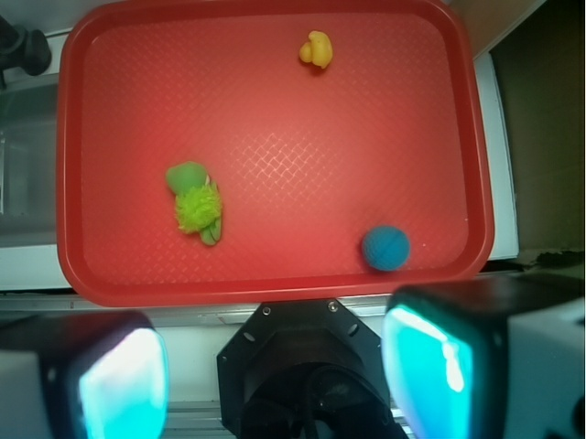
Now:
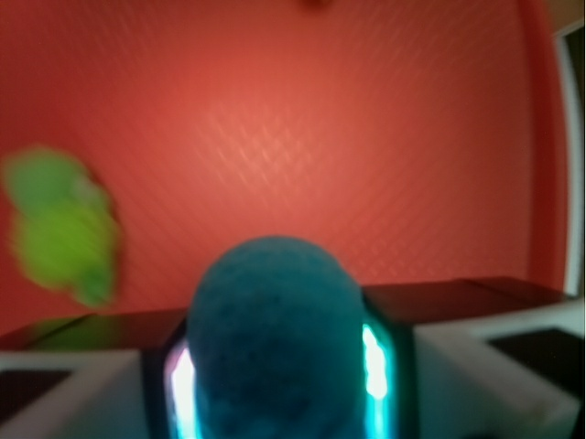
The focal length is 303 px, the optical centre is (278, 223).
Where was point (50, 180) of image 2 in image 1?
[192, 175]
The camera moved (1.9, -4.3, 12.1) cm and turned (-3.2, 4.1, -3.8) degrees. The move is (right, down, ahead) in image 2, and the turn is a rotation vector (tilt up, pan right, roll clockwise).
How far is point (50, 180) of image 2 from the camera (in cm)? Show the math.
In image 1: (192, 175)
Lens distortion: too large to triangulate
Depth by eye ~ 14.2 cm
